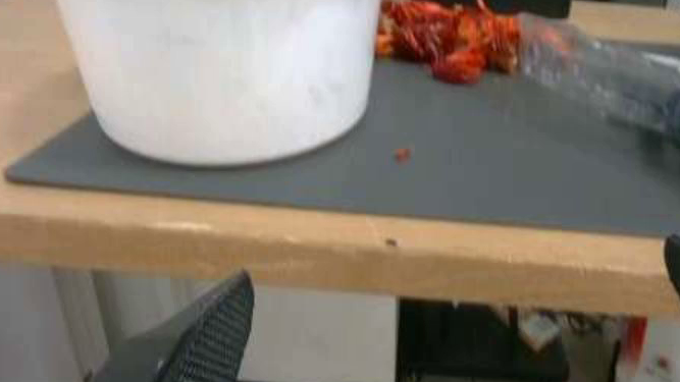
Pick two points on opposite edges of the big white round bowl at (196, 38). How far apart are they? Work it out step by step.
Physical size ≈ 17.7 cm
Edge pixels: (68, 34), (373, 44)
Size in pixels = √((373 − 68)² + (44 − 34)²) = 305 px
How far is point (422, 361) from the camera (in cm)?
123.6
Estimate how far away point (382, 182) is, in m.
0.299
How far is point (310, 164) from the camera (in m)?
0.311
